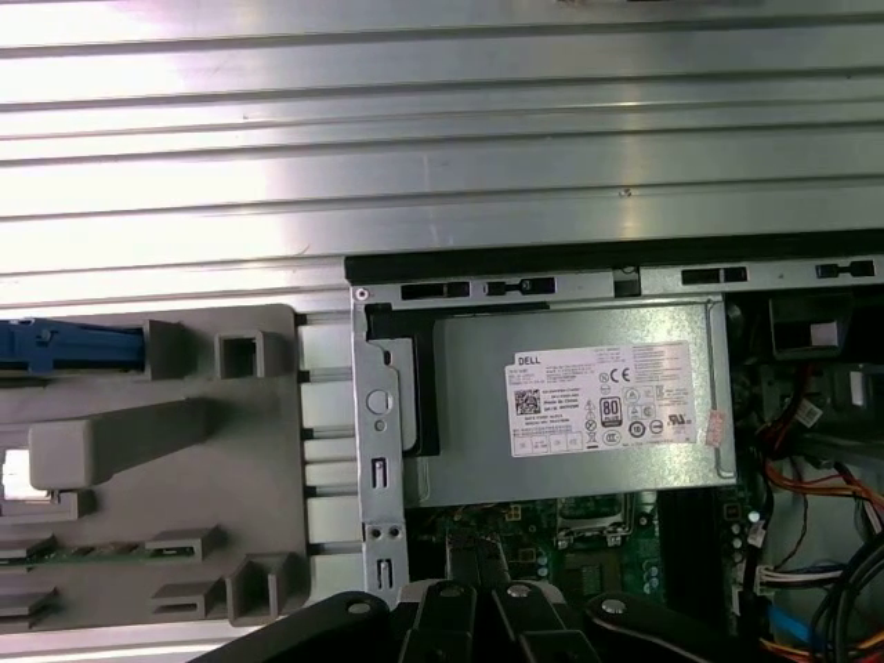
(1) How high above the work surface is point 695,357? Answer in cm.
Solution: 15.8 cm
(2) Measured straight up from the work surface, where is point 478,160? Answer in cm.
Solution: 0.0 cm
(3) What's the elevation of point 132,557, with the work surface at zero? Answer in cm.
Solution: 2.7 cm
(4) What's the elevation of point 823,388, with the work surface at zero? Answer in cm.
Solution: 1.5 cm
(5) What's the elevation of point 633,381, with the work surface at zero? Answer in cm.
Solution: 15.7 cm
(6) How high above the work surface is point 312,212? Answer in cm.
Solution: 0.0 cm
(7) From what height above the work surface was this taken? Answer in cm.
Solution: 37.9 cm
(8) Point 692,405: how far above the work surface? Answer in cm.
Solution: 15.8 cm
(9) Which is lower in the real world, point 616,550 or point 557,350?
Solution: point 616,550
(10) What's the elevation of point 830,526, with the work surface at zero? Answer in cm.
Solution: 2.7 cm
